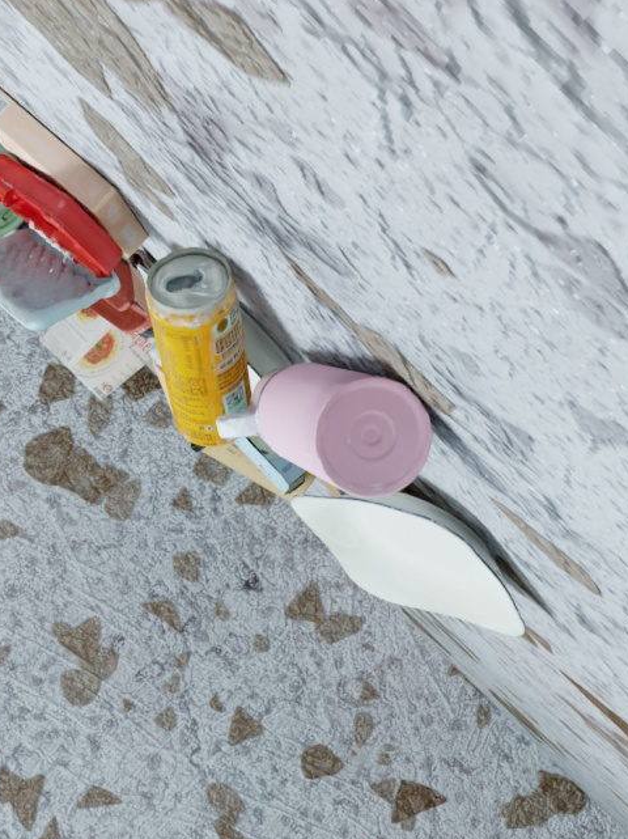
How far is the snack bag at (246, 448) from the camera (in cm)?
112.6
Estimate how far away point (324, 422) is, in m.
0.691
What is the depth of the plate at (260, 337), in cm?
92.5
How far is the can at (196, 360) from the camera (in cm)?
80.3
